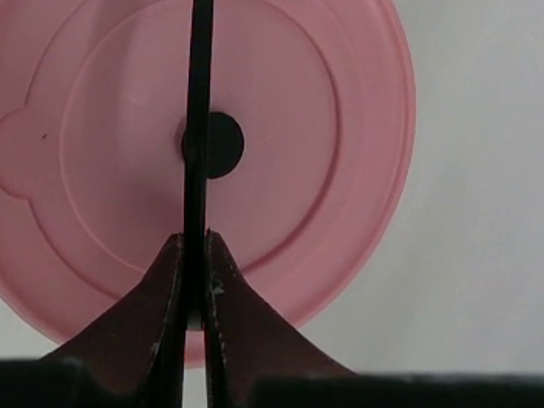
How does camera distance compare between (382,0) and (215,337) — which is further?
(382,0)

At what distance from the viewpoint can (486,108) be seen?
0.30 m

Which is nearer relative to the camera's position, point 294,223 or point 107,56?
point 107,56

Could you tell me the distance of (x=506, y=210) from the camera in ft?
1.08

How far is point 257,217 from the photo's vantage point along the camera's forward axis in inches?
6.68

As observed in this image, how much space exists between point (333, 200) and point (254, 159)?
26mm

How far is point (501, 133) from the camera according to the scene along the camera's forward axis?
30.7 cm

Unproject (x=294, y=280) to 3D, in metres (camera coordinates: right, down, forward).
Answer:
(0.006, 0.022, 0.178)

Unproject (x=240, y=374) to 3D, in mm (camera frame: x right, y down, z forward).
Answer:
(-4, 19, 71)

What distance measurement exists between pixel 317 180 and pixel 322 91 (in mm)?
25

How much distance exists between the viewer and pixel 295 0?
0.15m

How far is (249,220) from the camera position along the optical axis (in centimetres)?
16.9

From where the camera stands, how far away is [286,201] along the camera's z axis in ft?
0.56

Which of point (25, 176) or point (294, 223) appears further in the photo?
point (294, 223)

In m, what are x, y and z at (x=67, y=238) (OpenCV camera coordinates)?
(-0.053, 0.009, 0.154)

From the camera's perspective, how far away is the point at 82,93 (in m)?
0.14

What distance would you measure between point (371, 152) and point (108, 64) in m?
0.07

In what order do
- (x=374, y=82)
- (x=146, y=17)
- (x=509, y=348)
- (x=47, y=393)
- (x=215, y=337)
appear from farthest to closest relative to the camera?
(x=509, y=348) → (x=374, y=82) → (x=146, y=17) → (x=215, y=337) → (x=47, y=393)

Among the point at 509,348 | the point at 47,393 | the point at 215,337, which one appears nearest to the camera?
the point at 47,393

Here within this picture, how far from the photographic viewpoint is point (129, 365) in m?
0.07

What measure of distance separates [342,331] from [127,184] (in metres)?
0.19

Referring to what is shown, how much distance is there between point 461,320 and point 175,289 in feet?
0.90
